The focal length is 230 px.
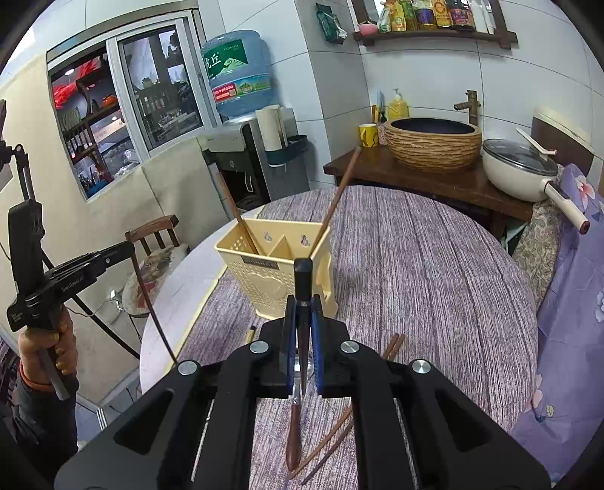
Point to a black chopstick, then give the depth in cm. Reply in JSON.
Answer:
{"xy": [303, 300], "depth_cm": 10.8}

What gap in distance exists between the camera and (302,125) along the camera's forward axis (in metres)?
0.92

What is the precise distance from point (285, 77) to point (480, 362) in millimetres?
1095

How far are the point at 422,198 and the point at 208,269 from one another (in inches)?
22.66

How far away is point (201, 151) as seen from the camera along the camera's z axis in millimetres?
994

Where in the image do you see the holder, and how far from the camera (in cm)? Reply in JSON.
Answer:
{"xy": [276, 271], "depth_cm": 26.5}

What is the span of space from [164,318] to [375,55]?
1318mm

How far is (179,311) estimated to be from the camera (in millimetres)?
421

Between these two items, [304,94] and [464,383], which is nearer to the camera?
[464,383]

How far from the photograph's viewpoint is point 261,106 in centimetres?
84.2

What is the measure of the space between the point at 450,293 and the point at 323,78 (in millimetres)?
878

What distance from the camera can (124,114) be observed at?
0.66 meters

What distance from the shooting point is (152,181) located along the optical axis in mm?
860

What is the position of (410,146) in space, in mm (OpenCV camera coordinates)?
(343, -310, 637)

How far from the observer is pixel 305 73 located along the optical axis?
0.74 metres

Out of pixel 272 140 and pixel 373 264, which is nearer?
pixel 373 264

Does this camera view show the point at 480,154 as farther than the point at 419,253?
Yes

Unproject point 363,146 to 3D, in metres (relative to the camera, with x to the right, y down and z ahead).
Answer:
(0.292, -0.468, 1.021)

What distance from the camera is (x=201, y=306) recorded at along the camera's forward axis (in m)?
0.42
